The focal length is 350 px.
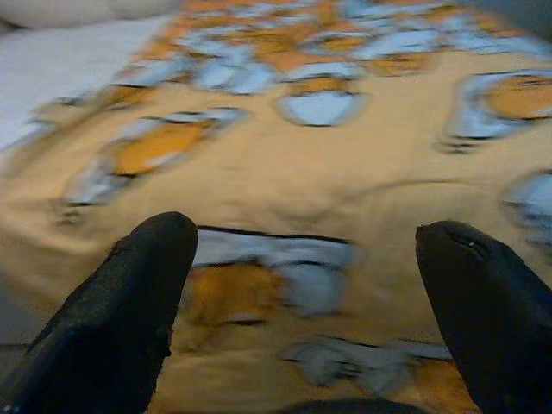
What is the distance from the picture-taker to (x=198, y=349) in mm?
498

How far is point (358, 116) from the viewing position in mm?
492

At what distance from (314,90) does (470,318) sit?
1.768ft

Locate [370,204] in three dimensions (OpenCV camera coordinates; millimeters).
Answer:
(103, -6, 401)

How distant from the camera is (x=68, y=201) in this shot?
457 mm

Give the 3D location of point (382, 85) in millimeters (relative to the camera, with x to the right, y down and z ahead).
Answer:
(164, -199, 560)

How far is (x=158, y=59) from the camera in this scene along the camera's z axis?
32.35 inches

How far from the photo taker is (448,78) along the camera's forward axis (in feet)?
1.81

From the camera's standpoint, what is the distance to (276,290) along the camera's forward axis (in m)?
0.44

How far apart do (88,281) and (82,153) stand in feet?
1.66

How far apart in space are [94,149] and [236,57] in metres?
0.37

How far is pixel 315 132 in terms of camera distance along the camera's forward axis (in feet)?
1.56

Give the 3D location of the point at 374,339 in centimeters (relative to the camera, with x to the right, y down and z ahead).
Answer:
(13.2, 17.8, 48.8)

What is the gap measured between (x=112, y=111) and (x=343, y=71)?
401 mm

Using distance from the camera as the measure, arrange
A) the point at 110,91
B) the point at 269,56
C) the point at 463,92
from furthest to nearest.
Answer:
the point at 269,56 > the point at 110,91 > the point at 463,92

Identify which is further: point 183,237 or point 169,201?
point 169,201

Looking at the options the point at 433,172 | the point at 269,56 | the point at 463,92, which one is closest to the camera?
the point at 433,172

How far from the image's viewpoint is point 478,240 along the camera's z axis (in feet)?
0.26

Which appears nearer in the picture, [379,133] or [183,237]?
[183,237]

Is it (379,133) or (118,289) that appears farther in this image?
(379,133)

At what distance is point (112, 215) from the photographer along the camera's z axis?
0.45 metres

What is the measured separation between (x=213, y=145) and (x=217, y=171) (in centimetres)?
5.2

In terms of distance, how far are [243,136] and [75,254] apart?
0.27 meters
